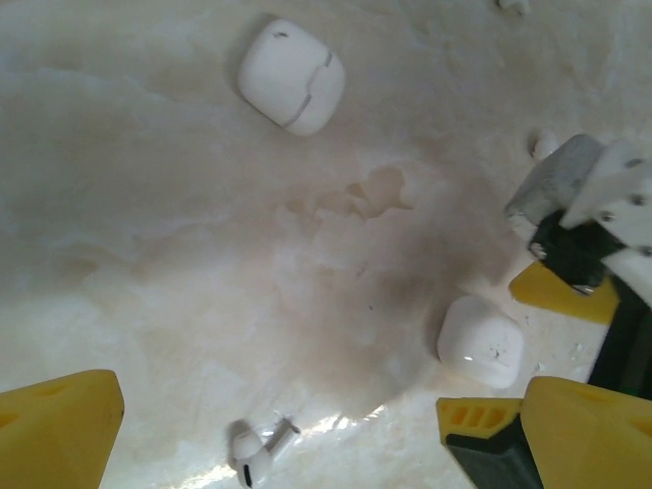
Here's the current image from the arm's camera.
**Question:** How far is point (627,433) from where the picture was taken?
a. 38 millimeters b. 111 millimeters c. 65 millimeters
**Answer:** c. 65 millimeters

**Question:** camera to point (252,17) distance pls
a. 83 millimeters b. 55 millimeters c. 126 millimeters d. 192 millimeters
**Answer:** d. 192 millimeters

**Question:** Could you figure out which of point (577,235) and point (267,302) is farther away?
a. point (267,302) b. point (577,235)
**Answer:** a. point (267,302)

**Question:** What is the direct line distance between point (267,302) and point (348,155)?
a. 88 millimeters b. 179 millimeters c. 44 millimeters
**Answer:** a. 88 millimeters

